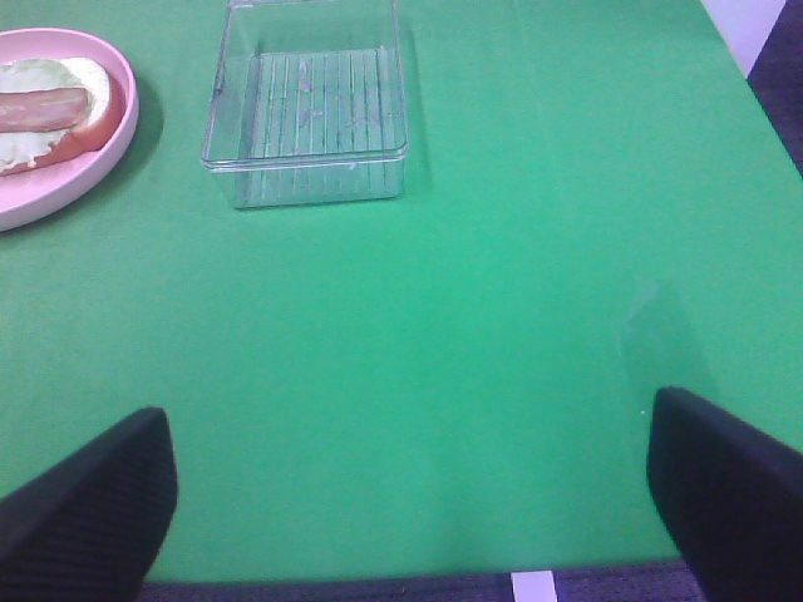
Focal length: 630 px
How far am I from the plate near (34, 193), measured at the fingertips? About 41.6 cm from the plate.
